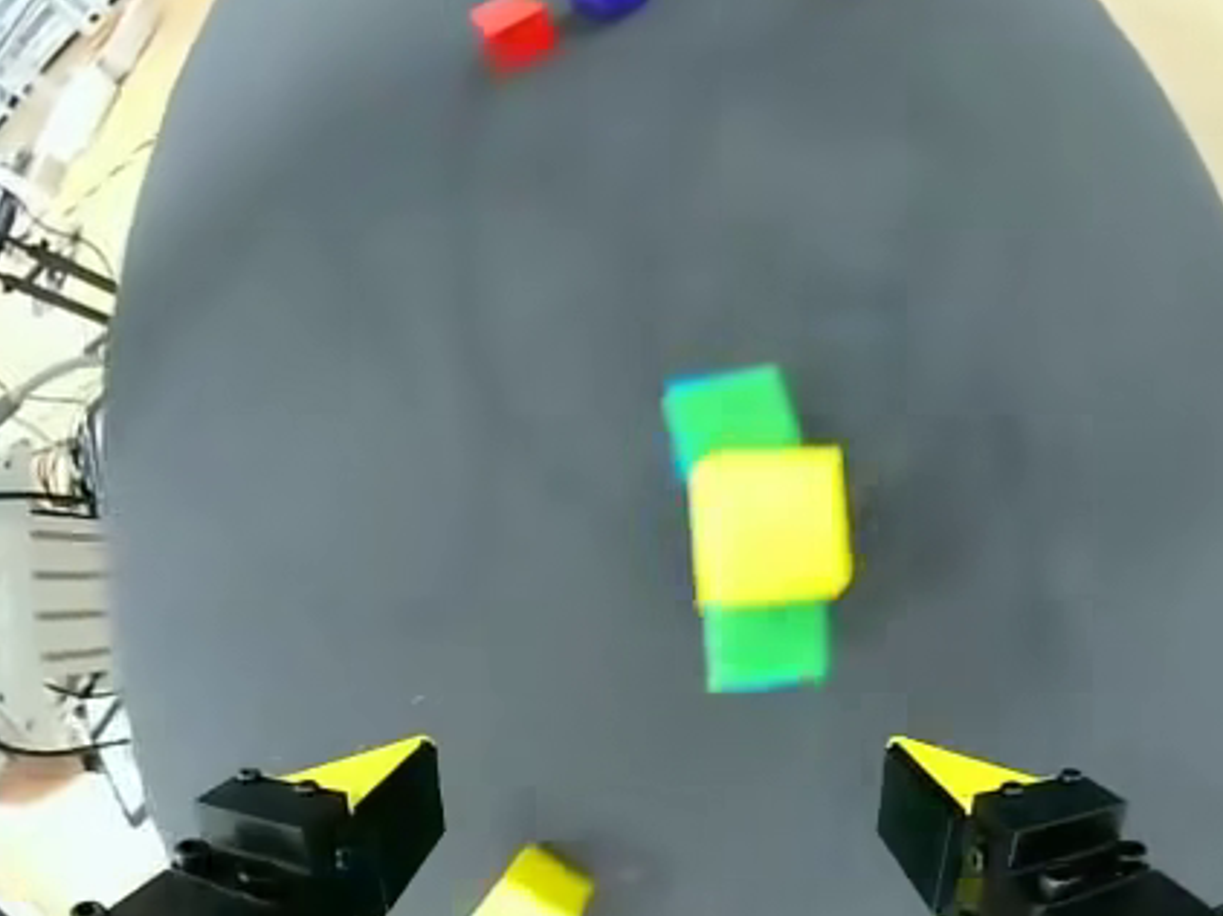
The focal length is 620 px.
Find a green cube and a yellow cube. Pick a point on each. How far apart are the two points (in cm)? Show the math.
Green cube: at (717, 410), depth ≈ 15.8 cm
Yellow cube: at (769, 511), depth ≈ 12.6 cm
Offset across the image ≈ 2.9 cm
Depth offset = 15.8 − 12.6 = 3.2 cm
Total distance = √(offset across the image² + depth offset²) = √(2.9² + 3.2²) = 4.3 cm
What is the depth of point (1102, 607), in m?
0.202
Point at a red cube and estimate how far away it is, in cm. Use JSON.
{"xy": [511, 24], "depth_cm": 20.3}
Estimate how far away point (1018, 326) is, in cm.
21.0
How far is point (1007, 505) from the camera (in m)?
0.208
